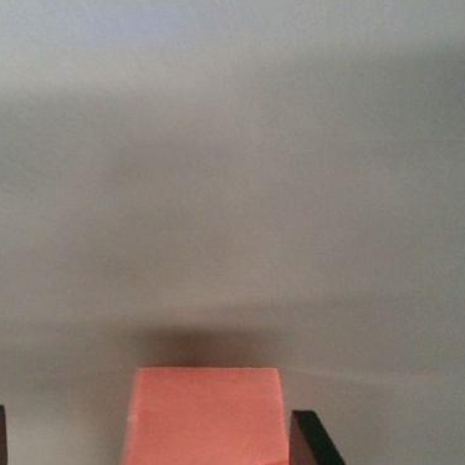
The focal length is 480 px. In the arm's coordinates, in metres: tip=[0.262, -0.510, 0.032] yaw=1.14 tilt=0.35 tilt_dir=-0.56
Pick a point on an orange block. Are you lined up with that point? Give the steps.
Orange block: at (203, 451)
Going straight down, the gripper lands at: (159, 352)
Offset right in the image ~ 0.018 m
Offset up in the image ~ -0.009 m
Image right, in the arm's axes = (cos(yaw), sin(yaw)) = (cos(1.14), sin(1.14)) = (0.418, 0.909)
Image up, in the arm's axes = (-sin(yaw), cos(yaw)) = (-0.909, 0.418)
Move = offset right * image right + offset up * image up = 0.018 * (0.418, 0.909) + (-0.009) * (-0.909, 0.418) = (0.016, 0.013) m
Target = tip + move = (0.262, -0.510) + (0.016, 0.013) = (0.278, -0.497) m
Distance to move = sqrt(0.016**2 + 0.013**2) = 0.021 m
Lined up (within 0.02 m)? 0.021 >= 0.02, so no
